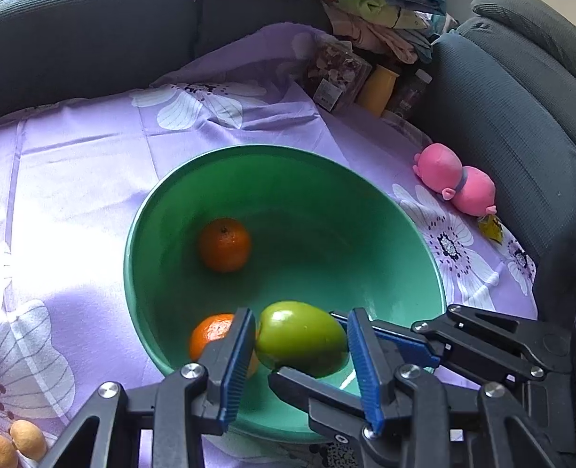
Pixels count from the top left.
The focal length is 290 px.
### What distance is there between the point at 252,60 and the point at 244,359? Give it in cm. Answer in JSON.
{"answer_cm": 48.2}

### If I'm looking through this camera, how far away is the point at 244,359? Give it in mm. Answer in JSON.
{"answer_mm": 94}

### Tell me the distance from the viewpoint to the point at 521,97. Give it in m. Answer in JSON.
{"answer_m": 0.487}

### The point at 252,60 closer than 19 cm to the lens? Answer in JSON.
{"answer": false}

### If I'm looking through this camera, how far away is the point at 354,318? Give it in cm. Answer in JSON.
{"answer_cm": 10.6}

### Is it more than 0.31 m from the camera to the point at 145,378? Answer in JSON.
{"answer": false}

